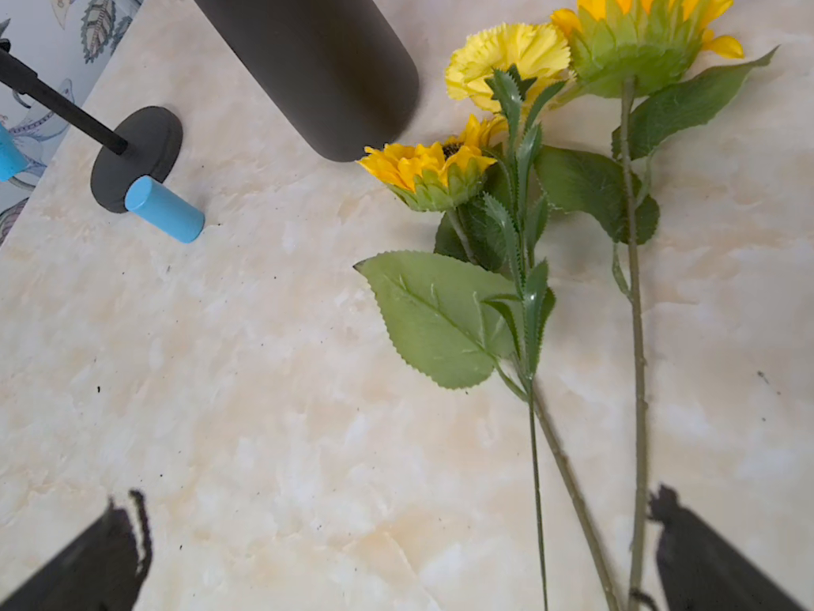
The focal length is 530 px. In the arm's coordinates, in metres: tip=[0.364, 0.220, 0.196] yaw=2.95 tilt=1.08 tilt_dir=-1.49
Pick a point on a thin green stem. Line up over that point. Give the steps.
Thin green stem: pixel (626, 102)
Spot straight below the gripper: (578, 577)
Offset right in the picture: about 0.065 m
Offset up in the picture: about 0.206 m
Picture right, in the arm's axes = (cos(yaw), sin(yaw)) = (cos(2.95), sin(2.95)) = (-0.982, 0.190)
Picture up, in the arm's axes = (-sin(yaw), cos(yaw)) = (-0.190, -0.982)
Move = offset right * picture right + offset up * picture up = 0.065 * (-0.982, 0.190) + 0.206 * (-0.190, -0.982) = (-0.103, -0.190) m
New position = tip + move = (0.364, 0.220) + (-0.103, -0.190) = (0.261, 0.030) m
Length of the move = sqrt((-0.103)^2 + (-0.190)^2) = 0.216 m
Lined up already (within 0.02 m)? 0.216 >= 0.02, so no
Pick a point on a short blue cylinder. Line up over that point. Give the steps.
Short blue cylinder: pixel (152, 201)
Spot straight below the gripper: (578, 577)
Offset right in the picture: about -0.275 m
Offset up in the picture: about 0.235 m
Picture right, in the arm's axes = (cos(yaw), sin(yaw)) = (cos(2.95), sin(2.95)) = (-0.982, 0.190)
Picture up, in the arm's axes = (-sin(yaw), cos(yaw)) = (-0.190, -0.982)
Move = offset right * picture right + offset up * picture up = -0.275 * (-0.982, 0.190) + 0.235 * (-0.190, -0.982) = (0.225, -0.283) m
New position = tip + move = (0.364, 0.220) + (0.225, -0.283) = (0.589, -0.063) m
Length of the move = sqrt(0.225^2 + (-0.283)^2) = 0.362 m
Lined up already (within 0.02 m)? 0.362 >= 0.02, so no
